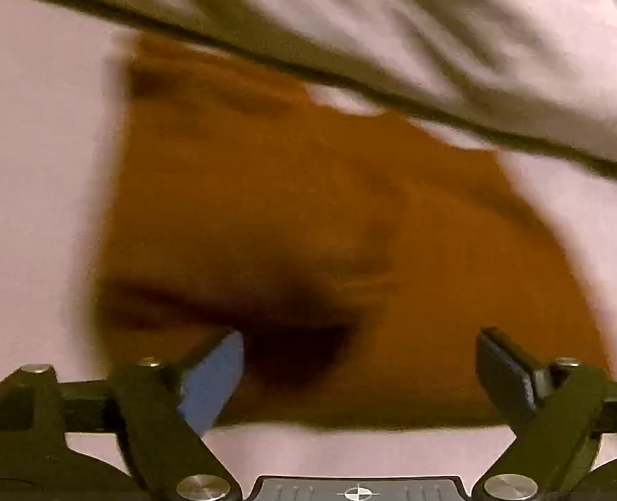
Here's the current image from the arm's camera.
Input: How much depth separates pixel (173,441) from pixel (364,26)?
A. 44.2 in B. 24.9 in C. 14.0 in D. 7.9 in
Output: C. 14.0 in
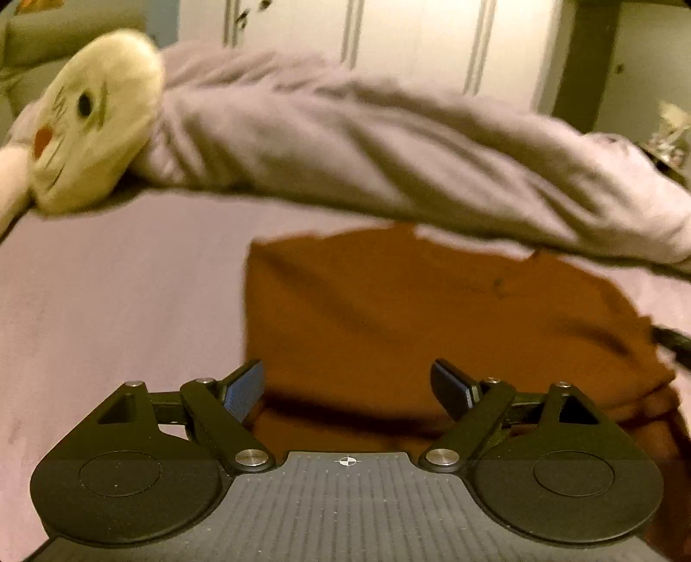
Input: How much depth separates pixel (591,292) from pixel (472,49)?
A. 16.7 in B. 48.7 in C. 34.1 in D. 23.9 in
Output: B. 48.7 in
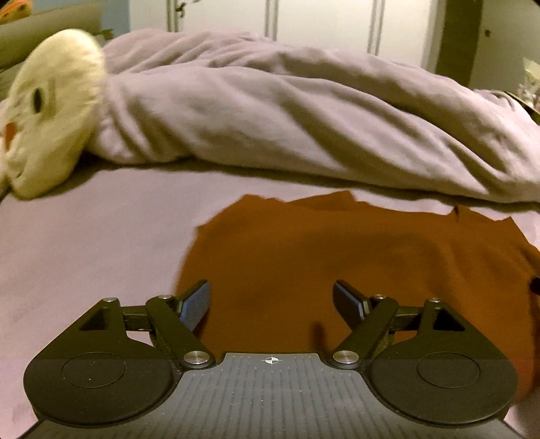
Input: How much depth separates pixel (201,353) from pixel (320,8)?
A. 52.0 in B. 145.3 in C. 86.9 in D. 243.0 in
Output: A. 52.0 in
